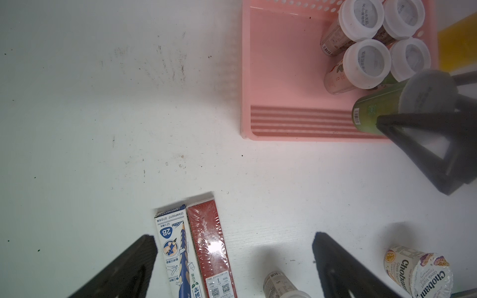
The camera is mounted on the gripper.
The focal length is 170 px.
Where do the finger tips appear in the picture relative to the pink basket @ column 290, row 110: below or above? Below
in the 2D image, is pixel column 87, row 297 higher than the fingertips No
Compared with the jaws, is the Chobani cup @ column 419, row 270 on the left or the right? Right
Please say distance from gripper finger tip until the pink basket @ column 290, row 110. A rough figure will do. 0.27 meters
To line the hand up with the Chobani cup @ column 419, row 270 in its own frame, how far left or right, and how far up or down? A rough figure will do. 0.32 meters right / 0.22 meters down
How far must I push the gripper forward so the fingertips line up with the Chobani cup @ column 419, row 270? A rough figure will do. 0.11 meters
